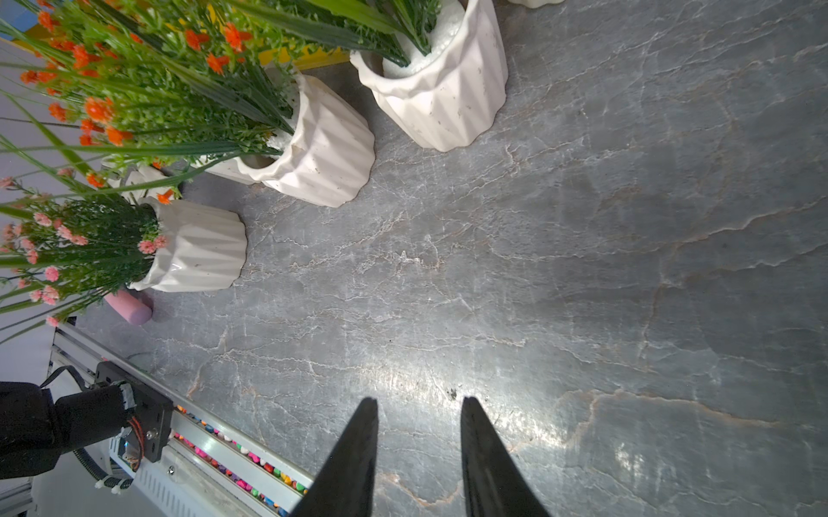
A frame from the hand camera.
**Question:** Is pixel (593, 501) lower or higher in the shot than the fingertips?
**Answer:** Pixel (593, 501) is lower in the shot.

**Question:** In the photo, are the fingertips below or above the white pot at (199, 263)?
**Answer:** The fingertips appear below the white pot at (199, 263) in the photo.

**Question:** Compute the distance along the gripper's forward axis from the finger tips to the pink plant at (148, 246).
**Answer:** 14.3cm ahead.

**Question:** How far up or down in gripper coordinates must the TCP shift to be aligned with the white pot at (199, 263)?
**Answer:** It's 4.9cm down.

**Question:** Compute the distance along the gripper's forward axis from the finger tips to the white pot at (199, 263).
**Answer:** 18.7cm ahead.

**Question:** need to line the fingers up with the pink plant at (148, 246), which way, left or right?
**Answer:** Left, as far as I can tell.

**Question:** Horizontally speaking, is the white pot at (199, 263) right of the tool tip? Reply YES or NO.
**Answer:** NO

